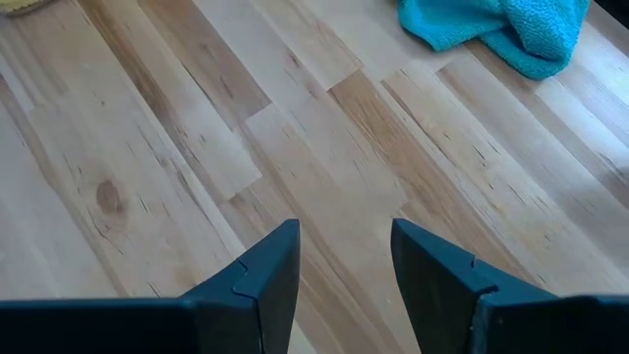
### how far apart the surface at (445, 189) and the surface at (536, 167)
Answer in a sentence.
A straight line from the surface at (445, 189) to the surface at (536, 167) would be 8 centimeters long.

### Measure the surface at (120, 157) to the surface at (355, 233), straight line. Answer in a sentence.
The 3D distance between the surface at (120, 157) and the surface at (355, 233) comes to 20 centimeters.

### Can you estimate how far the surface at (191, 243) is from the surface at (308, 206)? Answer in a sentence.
distance from the surface at (308, 206) to the surface at (191, 243) is roughly 9 centimeters

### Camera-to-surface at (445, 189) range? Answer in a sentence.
The distance between the lens and the surface at (445, 189) is 26 centimeters.

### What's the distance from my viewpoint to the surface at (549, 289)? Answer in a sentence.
From the viewpoint of this photo, the surface at (549, 289) is 24 centimeters away.

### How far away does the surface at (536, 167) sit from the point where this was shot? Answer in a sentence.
The camera is separated from the surface at (536, 167) by 27 centimeters.

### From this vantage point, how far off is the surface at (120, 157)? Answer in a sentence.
The estimated depth of the surface at (120, 157) from the camera is 26 centimeters.

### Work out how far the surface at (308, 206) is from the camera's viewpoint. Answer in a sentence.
The camera is separated from the surface at (308, 206) by 26 centimeters.

